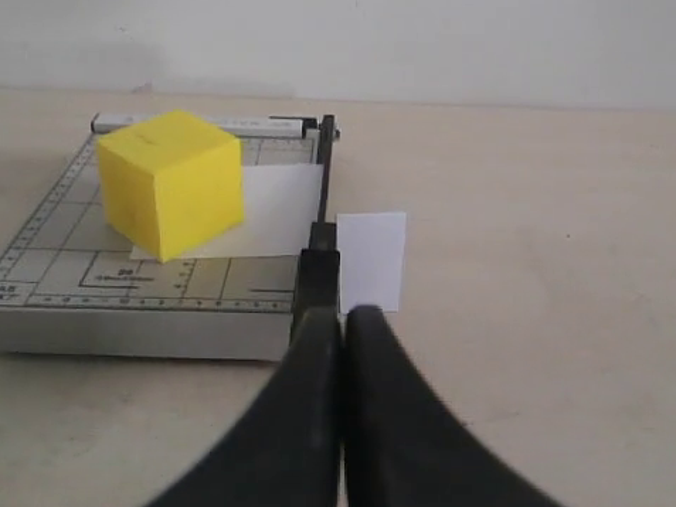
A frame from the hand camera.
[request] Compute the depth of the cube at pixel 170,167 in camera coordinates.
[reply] 38.4 centimeters
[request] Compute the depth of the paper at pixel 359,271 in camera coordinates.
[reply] 45.6 centimeters
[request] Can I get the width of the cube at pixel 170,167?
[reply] 8.9 centimeters
